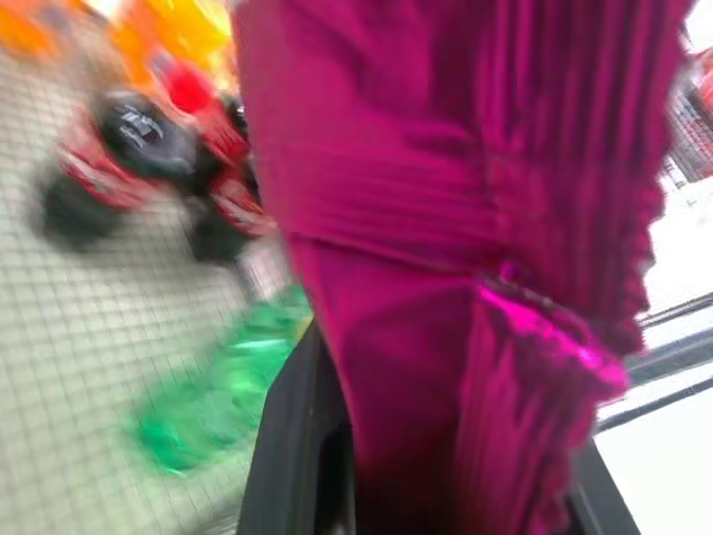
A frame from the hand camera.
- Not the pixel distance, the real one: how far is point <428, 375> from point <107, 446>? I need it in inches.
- Looks like 10.4 inches.
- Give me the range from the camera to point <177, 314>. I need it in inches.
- Close to 13.3 inches.
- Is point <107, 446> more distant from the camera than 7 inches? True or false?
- True.
